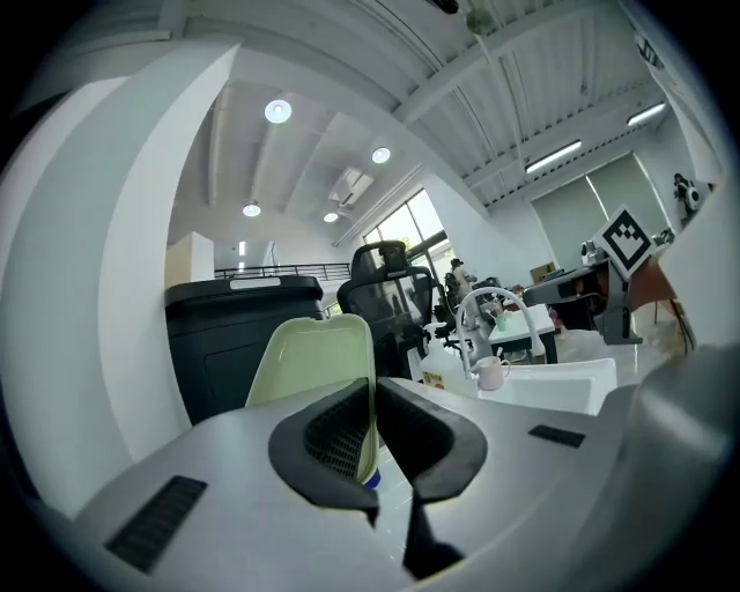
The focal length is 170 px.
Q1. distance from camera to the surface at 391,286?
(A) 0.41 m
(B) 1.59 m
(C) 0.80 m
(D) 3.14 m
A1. C

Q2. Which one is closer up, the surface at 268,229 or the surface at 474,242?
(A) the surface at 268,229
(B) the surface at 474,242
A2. B

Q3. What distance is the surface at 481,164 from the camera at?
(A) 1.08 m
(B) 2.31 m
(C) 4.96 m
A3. B

